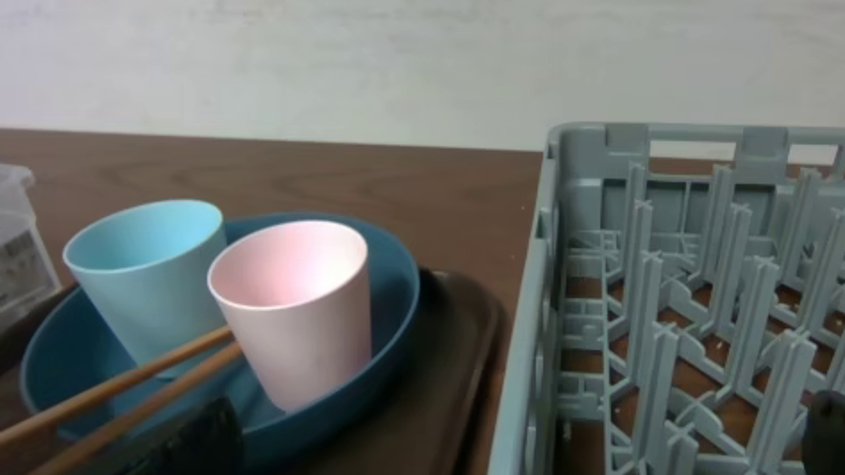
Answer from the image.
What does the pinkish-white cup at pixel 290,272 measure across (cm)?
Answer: Around 6.9 cm.
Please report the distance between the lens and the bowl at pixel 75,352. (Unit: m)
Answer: Around 0.306 m.
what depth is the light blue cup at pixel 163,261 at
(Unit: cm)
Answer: Around 27.9 cm.
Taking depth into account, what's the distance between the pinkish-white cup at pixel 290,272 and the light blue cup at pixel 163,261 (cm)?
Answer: Around 6.0 cm.
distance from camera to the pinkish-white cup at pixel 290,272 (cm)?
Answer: Around 31.2 cm.
